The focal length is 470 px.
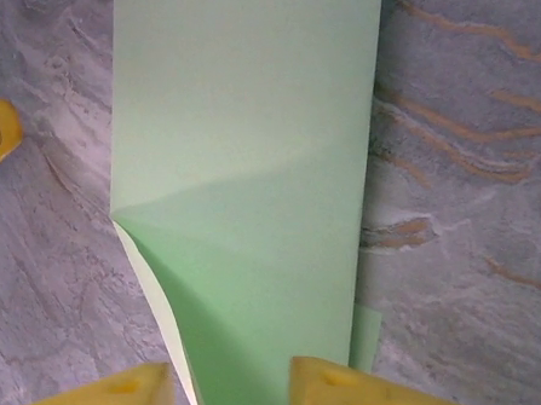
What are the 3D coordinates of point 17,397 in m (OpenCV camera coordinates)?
(-0.129, 0.100, 0.229)

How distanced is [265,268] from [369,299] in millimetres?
28

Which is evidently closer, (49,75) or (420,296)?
(420,296)

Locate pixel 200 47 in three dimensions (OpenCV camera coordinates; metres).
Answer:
(-0.020, -0.044, 0.132)

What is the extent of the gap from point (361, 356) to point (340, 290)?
16 mm

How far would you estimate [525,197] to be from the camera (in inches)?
3.53

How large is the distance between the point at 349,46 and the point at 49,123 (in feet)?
0.439

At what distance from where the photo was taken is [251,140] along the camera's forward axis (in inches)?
4.88

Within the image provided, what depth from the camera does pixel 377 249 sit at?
108 mm

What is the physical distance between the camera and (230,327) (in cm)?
13.3

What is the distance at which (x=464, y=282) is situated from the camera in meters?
0.097

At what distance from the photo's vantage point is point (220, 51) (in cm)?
12.8

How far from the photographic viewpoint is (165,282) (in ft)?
0.491

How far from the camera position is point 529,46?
0.087m

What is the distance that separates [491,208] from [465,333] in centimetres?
2.6

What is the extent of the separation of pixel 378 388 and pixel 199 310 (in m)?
0.073

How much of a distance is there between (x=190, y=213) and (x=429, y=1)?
8.3 cm

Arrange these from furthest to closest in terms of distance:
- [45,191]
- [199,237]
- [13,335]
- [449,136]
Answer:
[13,335] → [45,191] → [199,237] → [449,136]

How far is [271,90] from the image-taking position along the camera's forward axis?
119 millimetres

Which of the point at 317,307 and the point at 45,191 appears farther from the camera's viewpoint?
the point at 45,191

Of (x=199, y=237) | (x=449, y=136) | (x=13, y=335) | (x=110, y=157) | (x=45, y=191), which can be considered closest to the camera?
(x=449, y=136)

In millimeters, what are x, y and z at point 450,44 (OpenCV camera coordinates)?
(35, -31, 95)
